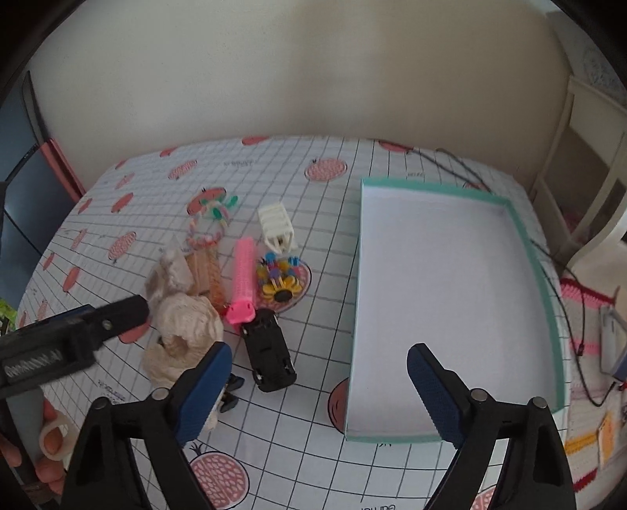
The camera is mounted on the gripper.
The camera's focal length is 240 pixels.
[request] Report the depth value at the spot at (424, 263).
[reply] 24.7 cm.
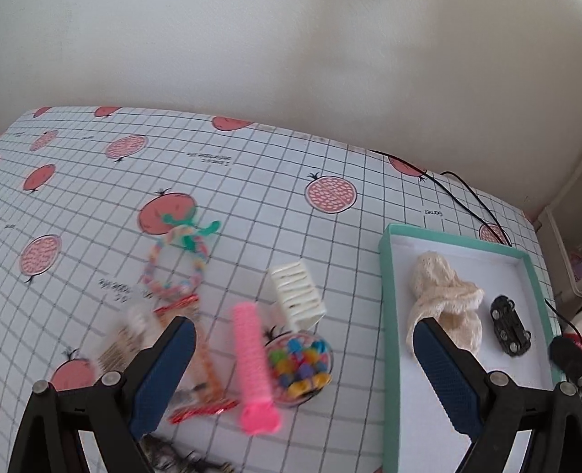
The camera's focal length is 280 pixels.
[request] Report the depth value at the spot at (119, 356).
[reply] 16.1 cm.
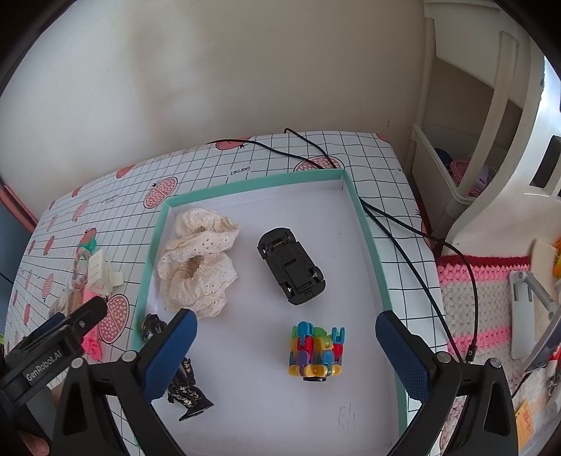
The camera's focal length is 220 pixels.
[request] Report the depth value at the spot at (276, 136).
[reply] 34.1 cm.
